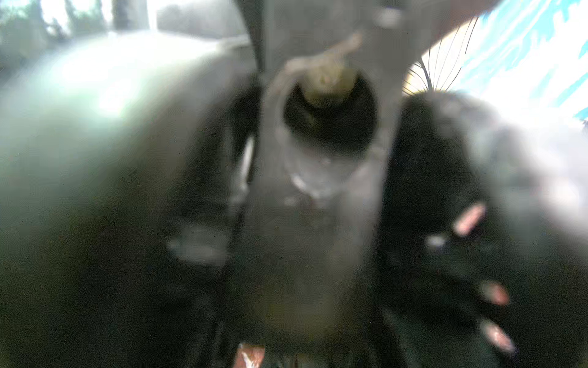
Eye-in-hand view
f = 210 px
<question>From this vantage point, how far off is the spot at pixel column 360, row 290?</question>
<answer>7.1 cm.</answer>
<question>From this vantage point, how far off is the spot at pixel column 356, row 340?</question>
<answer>7.0 cm.</answer>
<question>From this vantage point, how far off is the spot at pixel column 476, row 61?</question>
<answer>41.6 cm.</answer>
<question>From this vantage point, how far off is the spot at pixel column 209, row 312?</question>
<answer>6.7 cm.</answer>
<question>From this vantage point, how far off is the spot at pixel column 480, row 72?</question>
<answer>42.1 cm.</answer>
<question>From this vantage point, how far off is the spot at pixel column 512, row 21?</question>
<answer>36.2 cm.</answer>
